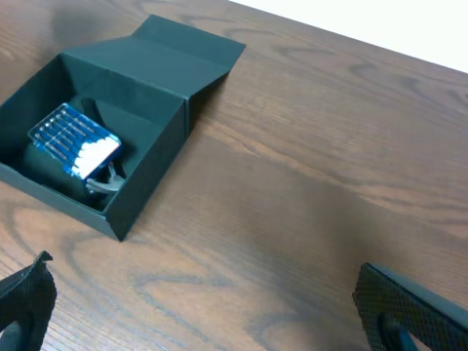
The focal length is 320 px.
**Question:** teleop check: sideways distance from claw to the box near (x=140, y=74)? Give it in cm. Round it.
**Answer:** Best guess: 8 centimeters to the left.

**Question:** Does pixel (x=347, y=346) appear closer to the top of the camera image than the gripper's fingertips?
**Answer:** No.

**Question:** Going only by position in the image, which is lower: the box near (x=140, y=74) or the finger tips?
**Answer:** The finger tips are lower in the image.

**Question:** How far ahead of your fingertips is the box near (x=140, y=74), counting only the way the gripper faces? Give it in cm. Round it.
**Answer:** Approx. 37 centimeters.

